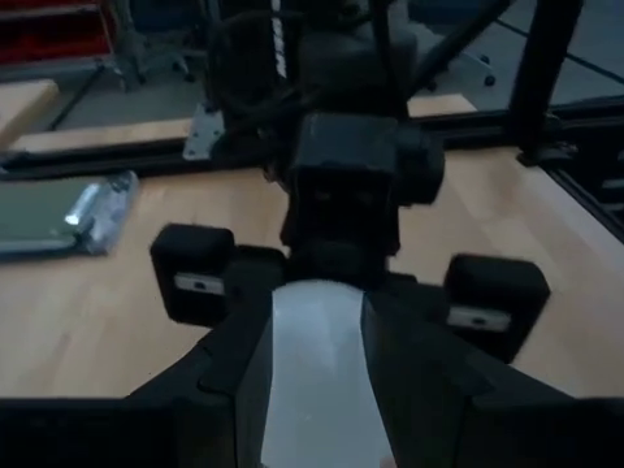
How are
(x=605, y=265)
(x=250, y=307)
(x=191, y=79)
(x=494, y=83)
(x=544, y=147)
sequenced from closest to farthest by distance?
(x=250, y=307) → (x=605, y=265) → (x=544, y=147) → (x=494, y=83) → (x=191, y=79)

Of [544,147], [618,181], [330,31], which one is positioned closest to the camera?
[330,31]

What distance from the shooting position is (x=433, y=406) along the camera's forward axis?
69mm

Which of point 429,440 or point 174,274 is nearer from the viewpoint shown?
point 429,440

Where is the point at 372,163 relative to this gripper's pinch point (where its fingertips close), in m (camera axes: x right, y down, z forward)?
(0.023, -0.049, 0.064)

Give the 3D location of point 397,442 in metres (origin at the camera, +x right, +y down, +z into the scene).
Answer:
(0.017, 0.041, 0.084)

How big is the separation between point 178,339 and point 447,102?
553mm

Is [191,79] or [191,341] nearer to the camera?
[191,341]

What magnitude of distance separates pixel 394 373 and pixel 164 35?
12.443ft

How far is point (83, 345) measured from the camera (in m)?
0.329

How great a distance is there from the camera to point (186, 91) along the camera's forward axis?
2946 millimetres

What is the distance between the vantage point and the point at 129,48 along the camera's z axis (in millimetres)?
3097

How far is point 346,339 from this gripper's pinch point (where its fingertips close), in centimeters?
2.3

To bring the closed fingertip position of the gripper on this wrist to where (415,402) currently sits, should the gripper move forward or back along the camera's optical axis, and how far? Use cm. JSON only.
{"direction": "back", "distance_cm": 3.5}

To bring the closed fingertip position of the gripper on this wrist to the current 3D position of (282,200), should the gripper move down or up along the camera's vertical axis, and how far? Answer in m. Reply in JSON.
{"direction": "up", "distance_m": 0.058}

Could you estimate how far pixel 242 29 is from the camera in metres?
0.421

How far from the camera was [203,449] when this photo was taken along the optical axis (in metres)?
0.044

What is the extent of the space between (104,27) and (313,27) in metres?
3.243

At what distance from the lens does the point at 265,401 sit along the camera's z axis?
0.089 m

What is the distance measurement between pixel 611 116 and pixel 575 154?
0.266ft

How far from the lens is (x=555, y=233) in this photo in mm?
427

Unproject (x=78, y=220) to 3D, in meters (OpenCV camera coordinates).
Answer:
(-0.255, -0.015, 0.439)

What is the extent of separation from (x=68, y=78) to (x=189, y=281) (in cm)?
363.2

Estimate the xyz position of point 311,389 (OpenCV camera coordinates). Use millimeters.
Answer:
(0, 44, 119)

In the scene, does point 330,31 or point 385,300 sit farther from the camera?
point 330,31

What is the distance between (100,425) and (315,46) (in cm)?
23.3

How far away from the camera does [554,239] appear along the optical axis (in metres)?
0.420
